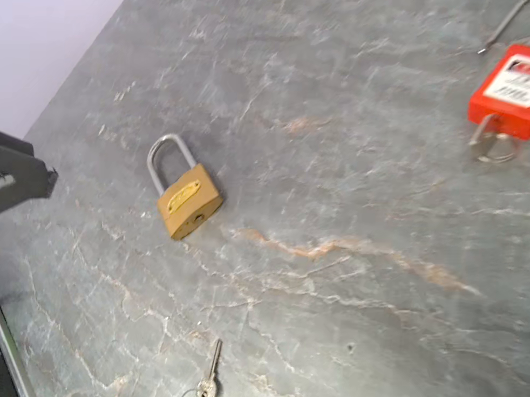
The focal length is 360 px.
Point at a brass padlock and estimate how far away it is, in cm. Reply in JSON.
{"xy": [191, 198], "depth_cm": 32.2}
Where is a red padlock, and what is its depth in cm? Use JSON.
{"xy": [526, 83], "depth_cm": 21.8}
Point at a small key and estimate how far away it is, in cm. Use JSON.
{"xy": [206, 387], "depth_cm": 26.9}
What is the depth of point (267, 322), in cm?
26.6
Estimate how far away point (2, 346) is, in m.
0.404
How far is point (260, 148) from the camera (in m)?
0.327
